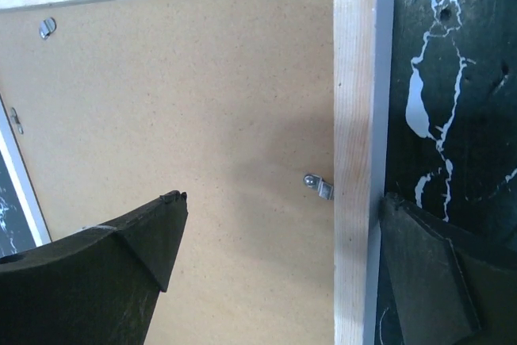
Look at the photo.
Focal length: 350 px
The side of the gripper that the small metal clip at (315, 182) is on is the right.
Along the camera's viewing axis, the small metal clip at (315, 182) is 0.16 m out.
Distance from the fingertips to the brown board at (170, 94): 0.09 m.
